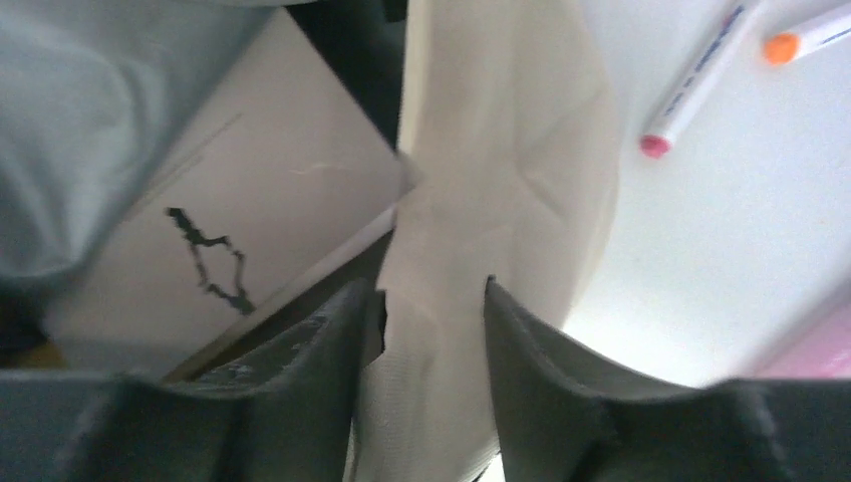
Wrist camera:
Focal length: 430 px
Are the gripper fingertips closer than 9 cm to the pink-capped marker at (698, 80)? Answer: No.
Are the gripper fingertips closer than 8.3 cm to the orange cap? Answer: No.
